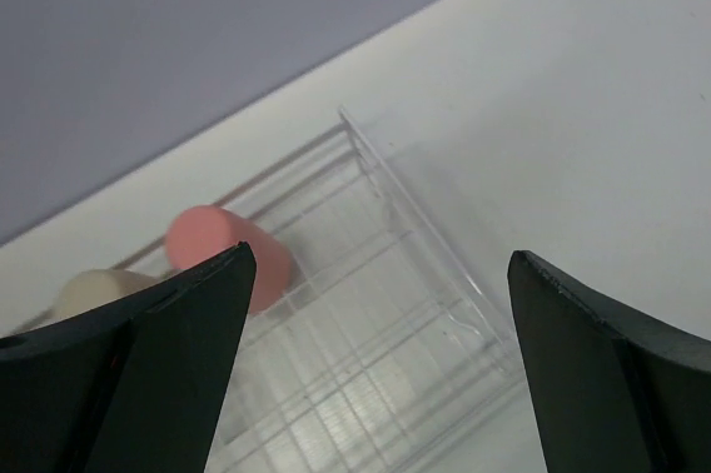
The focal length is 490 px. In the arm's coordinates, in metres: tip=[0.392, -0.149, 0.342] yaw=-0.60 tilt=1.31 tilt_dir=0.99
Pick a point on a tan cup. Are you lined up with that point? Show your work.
Tan cup: at (92, 293)
Spot straight below the gripper: (424, 370)
Gap right in the picture ≈ -0.236 m
Gap up in the picture ≈ 0.037 m
Picture right, in the arm's axes = (cos(yaw), sin(yaw)) = (cos(-0.60), sin(-0.60)) = (0.825, -0.565)
Picture up, in the arm's axes = (-sin(yaw), cos(yaw)) = (0.565, 0.825)
Move = gap right × picture right + gap up × picture up = -0.236 × (0.825, -0.565) + 0.037 × (0.565, 0.825) = (-0.174, 0.164) m
New position = tip + move = (0.392, -0.149) + (-0.174, 0.164) = (0.218, 0.015) m
Length of the move = √((-0.174)² + 0.164²) = 0.239 m
Lined up (within 0.02 m)? 0.239 ≥ 0.02, so no
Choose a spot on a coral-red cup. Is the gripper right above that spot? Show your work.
Coral-red cup: at (207, 233)
Spot straight below the gripper: (424, 370)
Gap right in the picture ≈ -0.154 m
Gap up in the picture ≈ 0.082 m
Picture right, in the arm's axes = (cos(yaw), sin(yaw)) = (cos(-0.60), sin(-0.60)) = (0.825, -0.565)
Picture up, in the arm's axes = (-sin(yaw), cos(yaw)) = (0.565, 0.825)
Move = gap right × picture right + gap up × picture up = -0.154 × (0.825, -0.565) + 0.082 × (0.565, 0.825) = (-0.081, 0.155) m
New position = tip + move = (0.392, -0.149) + (-0.081, 0.155) = (0.311, 0.006) m
Length of the move = √((-0.081)² + 0.155²) = 0.175 m
Lined up (within 0.02 m)? 0.175 ≥ 0.02, so no
